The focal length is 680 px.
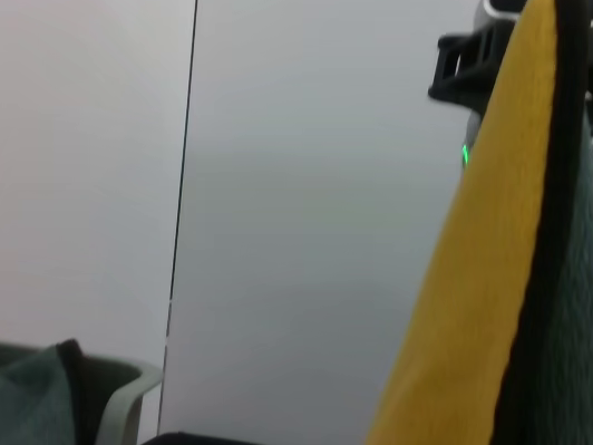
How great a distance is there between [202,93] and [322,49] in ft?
0.526

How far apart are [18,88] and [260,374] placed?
435 millimetres

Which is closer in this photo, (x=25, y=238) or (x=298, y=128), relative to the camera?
(x=25, y=238)

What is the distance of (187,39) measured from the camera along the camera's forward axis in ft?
2.819

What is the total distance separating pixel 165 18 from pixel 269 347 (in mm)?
410

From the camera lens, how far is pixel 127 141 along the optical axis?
0.737m

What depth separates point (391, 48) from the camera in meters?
0.839

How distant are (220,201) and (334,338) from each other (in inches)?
8.71

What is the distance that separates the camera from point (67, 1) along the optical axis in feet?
2.052

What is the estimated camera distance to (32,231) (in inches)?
23.54

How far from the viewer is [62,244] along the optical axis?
2.099ft

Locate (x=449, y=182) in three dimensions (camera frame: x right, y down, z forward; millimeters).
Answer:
(184, -48, 817)

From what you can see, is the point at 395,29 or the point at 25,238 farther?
the point at 395,29

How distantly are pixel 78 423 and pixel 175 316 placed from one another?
1.922 ft

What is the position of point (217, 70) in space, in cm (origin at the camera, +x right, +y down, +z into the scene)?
(-9.9, -19.2, 86.3)

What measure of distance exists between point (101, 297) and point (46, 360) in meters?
0.412

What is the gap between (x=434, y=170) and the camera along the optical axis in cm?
81.9

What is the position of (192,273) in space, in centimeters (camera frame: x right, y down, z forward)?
(-13.0, 6.4, 84.6)

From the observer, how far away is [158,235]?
2.676 feet

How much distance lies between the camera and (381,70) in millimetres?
838
